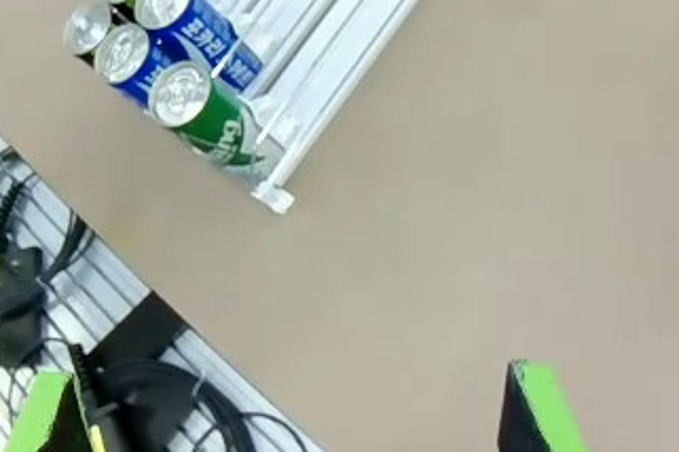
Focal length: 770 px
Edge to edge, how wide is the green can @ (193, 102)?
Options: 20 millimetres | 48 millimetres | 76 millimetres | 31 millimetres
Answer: 48 millimetres
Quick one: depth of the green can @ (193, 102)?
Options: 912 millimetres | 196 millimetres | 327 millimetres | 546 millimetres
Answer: 546 millimetres
